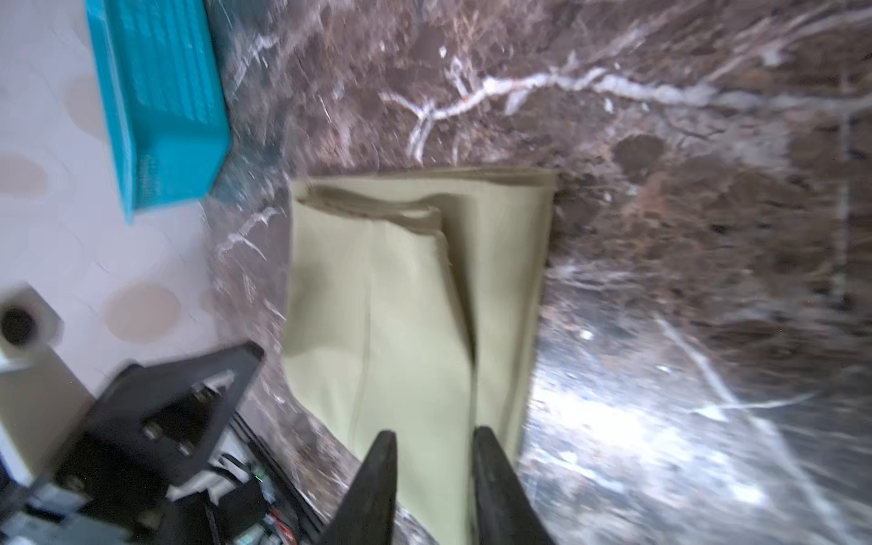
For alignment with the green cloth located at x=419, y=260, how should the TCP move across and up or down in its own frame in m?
Left: 0.007 m, up: 0.022 m.
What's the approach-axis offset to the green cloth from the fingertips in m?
About 0.080 m.
